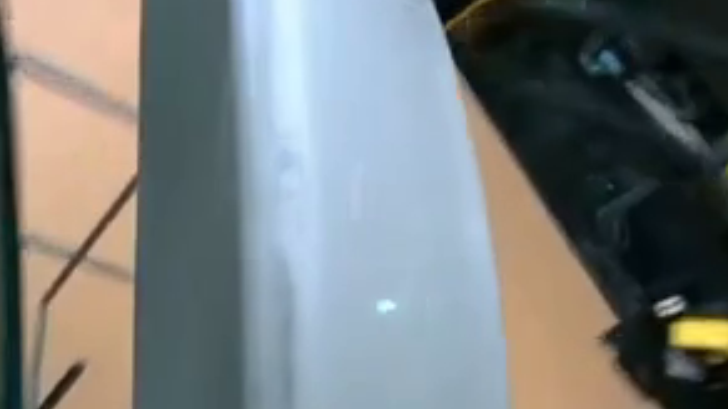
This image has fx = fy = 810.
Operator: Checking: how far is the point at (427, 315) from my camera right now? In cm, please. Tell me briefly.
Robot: The camera is 7.0 cm from the point at (427, 315).
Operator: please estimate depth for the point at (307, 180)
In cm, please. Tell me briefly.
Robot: About 6.7 cm.
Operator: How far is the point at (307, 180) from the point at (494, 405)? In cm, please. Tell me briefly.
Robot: Around 2.6 cm.
